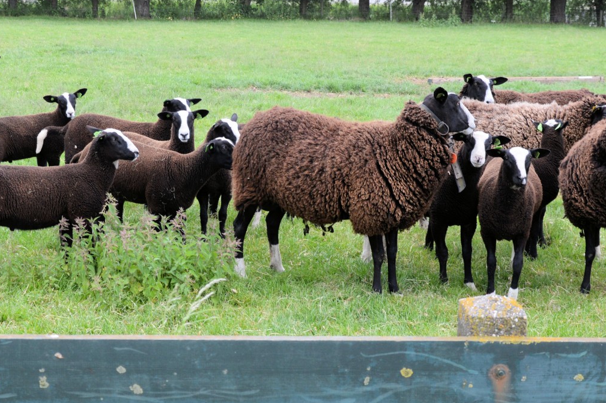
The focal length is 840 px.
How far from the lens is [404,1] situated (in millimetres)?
57631

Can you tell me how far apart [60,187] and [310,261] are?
2.86 meters

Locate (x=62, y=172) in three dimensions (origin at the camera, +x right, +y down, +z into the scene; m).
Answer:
(-2.40, -0.30, 8.19)

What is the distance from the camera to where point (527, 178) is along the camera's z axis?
8.14 m

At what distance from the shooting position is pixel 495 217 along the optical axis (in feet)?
27.6

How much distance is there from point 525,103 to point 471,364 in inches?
357

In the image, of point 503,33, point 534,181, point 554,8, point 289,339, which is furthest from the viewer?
point 554,8

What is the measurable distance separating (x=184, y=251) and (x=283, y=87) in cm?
1317

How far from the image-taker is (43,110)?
53.7ft

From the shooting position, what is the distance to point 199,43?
31846 millimetres

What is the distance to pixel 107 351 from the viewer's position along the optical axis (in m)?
2.63

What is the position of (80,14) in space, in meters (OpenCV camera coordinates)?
(-13.76, -11.58, 51.32)

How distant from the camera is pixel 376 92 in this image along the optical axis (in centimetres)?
2062

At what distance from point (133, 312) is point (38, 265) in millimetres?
1376

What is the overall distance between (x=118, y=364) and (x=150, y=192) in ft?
21.9

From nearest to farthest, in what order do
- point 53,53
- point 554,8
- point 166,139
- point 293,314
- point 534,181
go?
1. point 293,314
2. point 534,181
3. point 166,139
4. point 53,53
5. point 554,8

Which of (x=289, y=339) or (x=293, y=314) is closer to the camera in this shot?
(x=289, y=339)

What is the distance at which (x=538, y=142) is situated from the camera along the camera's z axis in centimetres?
1064

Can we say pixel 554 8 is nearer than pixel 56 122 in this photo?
No

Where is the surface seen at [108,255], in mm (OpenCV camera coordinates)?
(-1783, 494, 7519)

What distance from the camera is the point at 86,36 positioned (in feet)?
111

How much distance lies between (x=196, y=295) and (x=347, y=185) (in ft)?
6.73

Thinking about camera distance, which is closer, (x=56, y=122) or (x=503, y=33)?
(x=56, y=122)
